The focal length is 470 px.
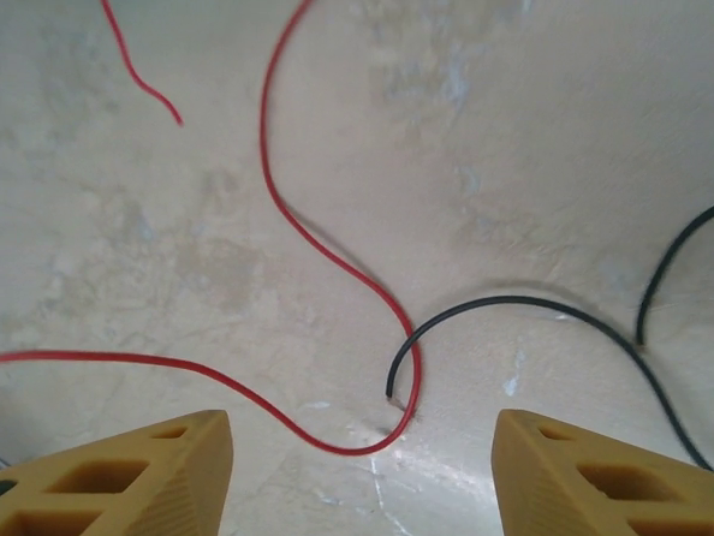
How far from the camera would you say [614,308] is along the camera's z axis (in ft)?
0.574

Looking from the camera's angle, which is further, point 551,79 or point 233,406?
point 233,406

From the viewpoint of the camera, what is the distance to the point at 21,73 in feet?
1.369

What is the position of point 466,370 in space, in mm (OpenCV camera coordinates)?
(47, 44, 203)

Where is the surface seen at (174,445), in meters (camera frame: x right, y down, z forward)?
(-0.029, 0.028, 0.076)

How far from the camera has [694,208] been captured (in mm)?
164

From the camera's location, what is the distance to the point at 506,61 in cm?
19.9

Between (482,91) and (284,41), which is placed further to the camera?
(284,41)

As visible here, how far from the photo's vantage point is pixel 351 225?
0.235m

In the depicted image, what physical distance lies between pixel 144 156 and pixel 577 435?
32.1 centimetres

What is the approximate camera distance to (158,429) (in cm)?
8.3

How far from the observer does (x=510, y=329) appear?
0.638 ft

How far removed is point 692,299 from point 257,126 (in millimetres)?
224

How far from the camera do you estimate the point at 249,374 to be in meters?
0.266

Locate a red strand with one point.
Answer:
(279, 204)

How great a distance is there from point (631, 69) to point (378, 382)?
0.167m

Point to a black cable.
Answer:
(518,299)

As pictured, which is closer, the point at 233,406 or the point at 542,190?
the point at 542,190

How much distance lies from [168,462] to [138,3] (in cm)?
36.3
